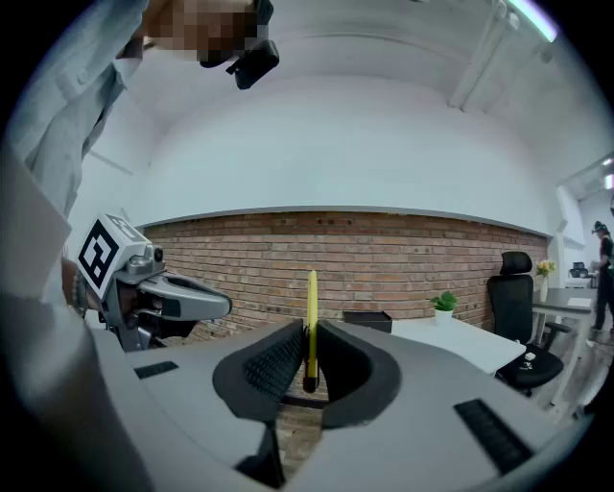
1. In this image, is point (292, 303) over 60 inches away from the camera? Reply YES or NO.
NO.
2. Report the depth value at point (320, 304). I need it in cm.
88.4 centimeters.
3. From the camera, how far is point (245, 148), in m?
0.939 meters.
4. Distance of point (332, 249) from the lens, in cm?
92.6 centimeters.
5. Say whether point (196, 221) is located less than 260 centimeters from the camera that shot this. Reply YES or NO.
YES.
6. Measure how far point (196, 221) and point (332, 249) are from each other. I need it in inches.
49.5 inches.
